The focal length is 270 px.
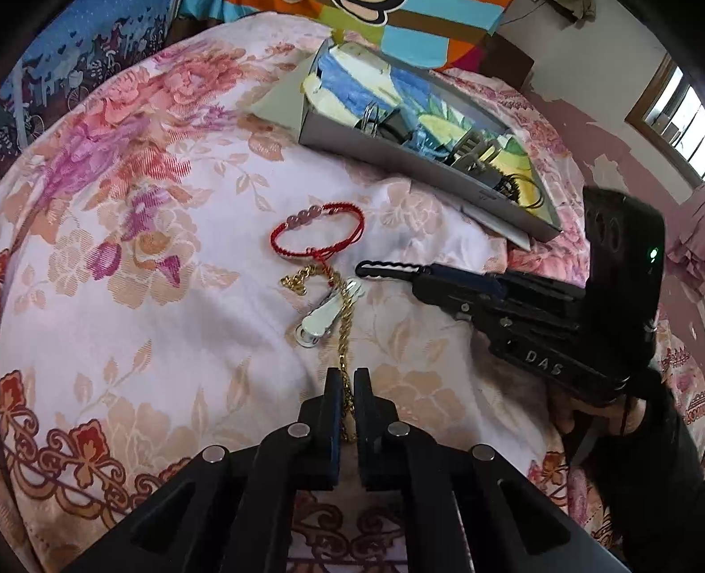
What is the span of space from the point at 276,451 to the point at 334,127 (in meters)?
0.20

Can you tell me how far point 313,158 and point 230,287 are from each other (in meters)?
0.13

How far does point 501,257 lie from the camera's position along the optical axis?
0.835ft

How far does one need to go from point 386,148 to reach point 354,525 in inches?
9.24

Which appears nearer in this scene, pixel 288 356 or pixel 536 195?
pixel 288 356

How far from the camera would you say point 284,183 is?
0.17m

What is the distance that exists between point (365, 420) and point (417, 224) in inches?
6.39

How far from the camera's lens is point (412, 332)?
0.15 meters

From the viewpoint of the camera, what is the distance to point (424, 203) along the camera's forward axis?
218 millimetres

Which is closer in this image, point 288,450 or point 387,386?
point 288,450

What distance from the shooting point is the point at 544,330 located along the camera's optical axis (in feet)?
0.39

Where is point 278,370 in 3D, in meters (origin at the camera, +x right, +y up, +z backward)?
(-0.032, -0.036, -0.110)

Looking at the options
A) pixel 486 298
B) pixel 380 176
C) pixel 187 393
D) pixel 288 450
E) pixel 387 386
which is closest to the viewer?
pixel 288 450

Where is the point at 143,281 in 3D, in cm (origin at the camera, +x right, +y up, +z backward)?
(-9.9, 0.4, -10.2)

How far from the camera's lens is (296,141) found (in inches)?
7.81

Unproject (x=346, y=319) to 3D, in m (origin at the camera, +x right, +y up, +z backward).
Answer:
(-0.003, -0.018, -0.149)

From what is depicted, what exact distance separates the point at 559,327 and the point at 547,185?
1.860 feet

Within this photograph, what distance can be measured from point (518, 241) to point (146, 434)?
14.31 inches

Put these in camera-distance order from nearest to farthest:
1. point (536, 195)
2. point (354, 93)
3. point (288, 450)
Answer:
1. point (288, 450)
2. point (354, 93)
3. point (536, 195)

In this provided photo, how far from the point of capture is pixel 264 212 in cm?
15.5

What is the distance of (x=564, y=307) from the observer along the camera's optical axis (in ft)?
0.47

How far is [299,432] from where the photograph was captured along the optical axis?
2.82 inches

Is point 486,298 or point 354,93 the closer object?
point 486,298
